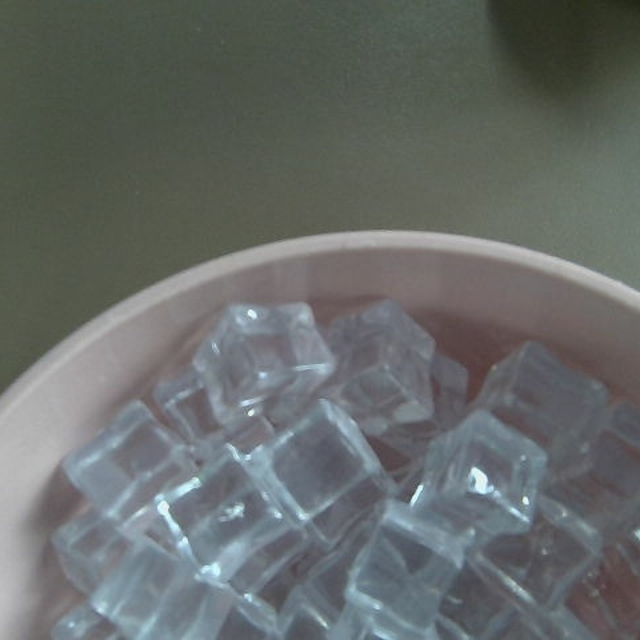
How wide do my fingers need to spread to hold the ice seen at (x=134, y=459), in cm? 2.4 cm
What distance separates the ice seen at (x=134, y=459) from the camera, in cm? 15.0 cm
